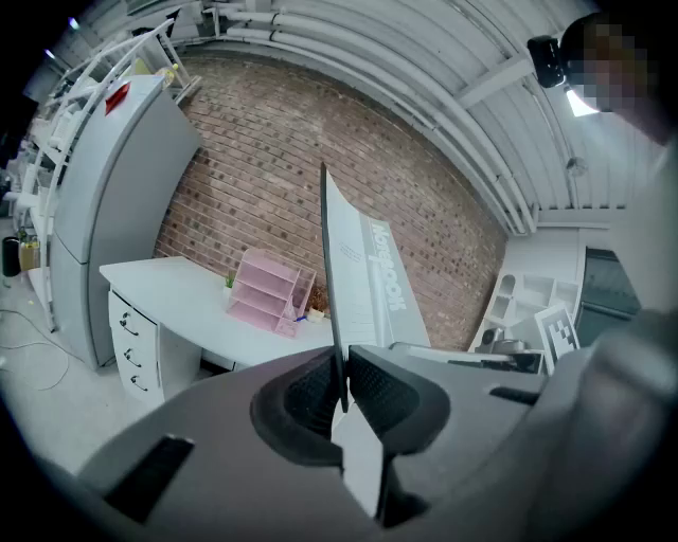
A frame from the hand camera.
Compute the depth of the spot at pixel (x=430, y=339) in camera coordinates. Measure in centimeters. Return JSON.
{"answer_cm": 141.0}
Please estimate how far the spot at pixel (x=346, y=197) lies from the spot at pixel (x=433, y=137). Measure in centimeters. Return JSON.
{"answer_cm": 107.9}
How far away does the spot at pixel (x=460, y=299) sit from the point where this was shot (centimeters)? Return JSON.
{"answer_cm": 145.3}
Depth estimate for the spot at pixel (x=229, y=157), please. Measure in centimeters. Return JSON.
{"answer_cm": 76.6}
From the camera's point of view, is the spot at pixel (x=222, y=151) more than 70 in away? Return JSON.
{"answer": false}
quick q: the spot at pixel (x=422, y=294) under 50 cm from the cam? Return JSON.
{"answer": false}
